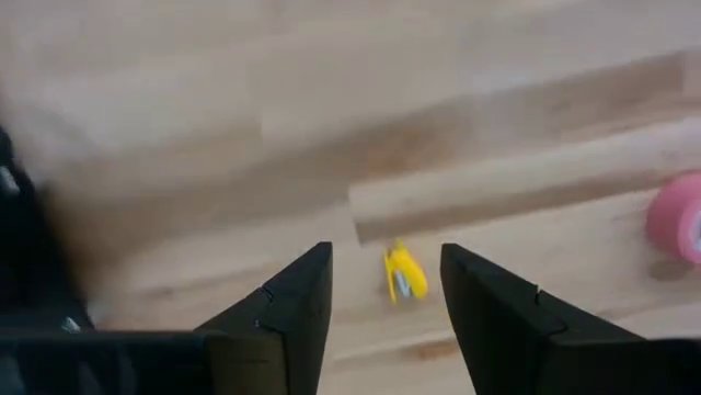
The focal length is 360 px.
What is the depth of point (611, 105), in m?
0.244
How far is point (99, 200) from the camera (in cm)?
24.6
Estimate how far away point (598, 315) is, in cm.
28.4
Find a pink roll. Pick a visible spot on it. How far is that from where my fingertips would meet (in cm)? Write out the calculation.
Where the fingertips would meet: pixel (385, 262), depth ~ 11.0 cm
Pink roll: pixel (677, 217), depth ~ 24.0 cm
Ahead = object depth - fingertip depth = 24.0 - 11.0 = 13.0 cm
Right of the fingertips ~ 21.2 cm
Down from the fingertips ~ -0.7 cm
Straight-line distance = sqrt(ahead**2 + right**2 + down**2) = sqrt(13.0**2 + 21.2**2 + (-0.7)**2) = 24.9 cm
